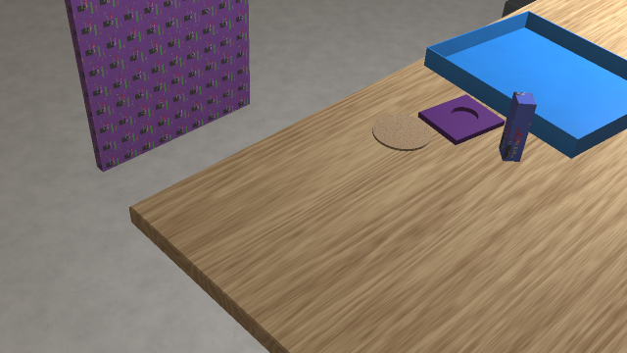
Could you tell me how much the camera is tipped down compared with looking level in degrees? 39°.
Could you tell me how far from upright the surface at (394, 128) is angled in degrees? 90°.
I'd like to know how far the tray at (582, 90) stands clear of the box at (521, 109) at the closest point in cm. 5.1cm.
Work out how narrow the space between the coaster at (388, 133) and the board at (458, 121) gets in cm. 0.5cm.
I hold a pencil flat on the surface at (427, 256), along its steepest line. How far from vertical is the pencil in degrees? 90°.
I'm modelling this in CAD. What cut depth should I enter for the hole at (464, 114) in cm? 0.8cm.
